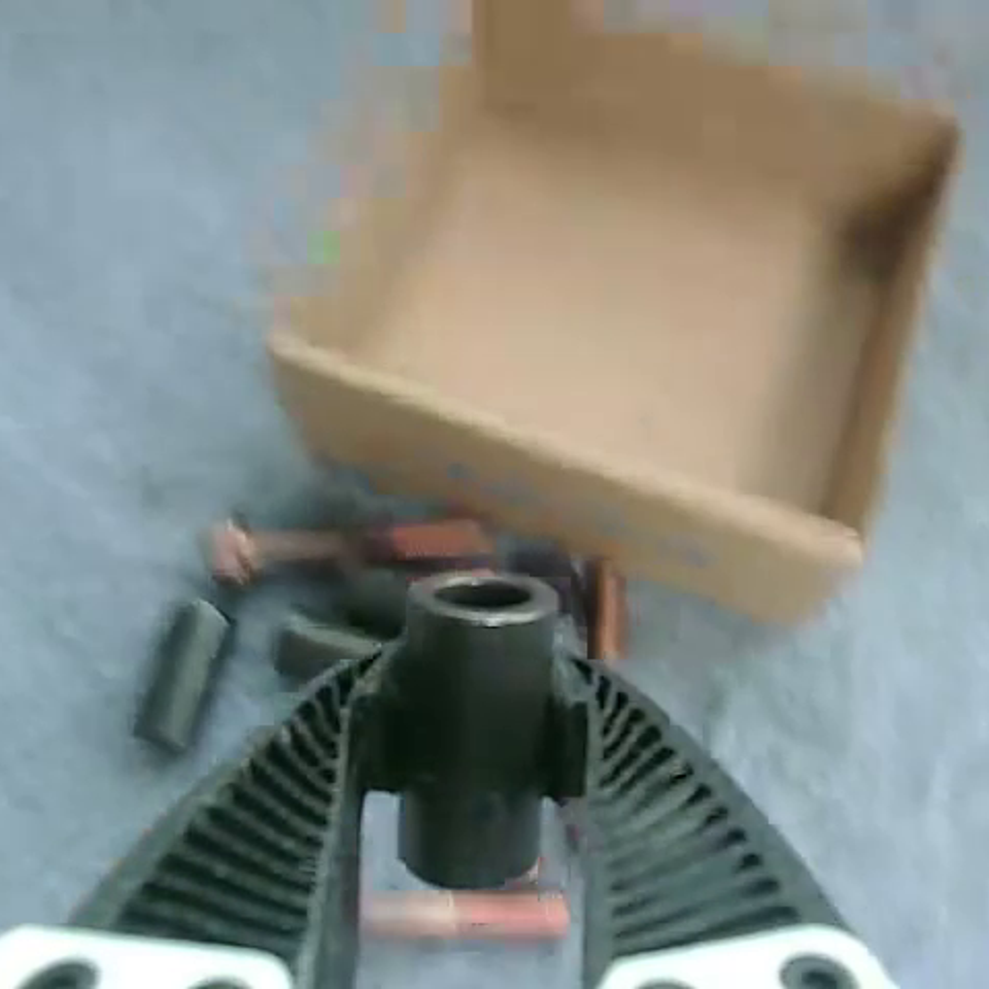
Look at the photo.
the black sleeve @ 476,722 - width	0.02 meters
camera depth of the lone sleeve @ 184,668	0.23 meters
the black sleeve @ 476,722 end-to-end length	0.04 meters
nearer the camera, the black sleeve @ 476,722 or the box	the black sleeve
